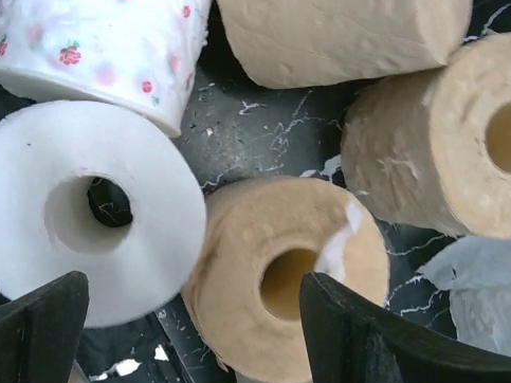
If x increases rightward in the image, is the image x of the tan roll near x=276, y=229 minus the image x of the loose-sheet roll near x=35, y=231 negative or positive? positive
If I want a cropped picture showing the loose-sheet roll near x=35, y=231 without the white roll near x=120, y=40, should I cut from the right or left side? right
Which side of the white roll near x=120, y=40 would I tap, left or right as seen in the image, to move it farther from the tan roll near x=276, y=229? right
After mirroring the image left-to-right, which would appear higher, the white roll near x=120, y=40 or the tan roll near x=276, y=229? the white roll
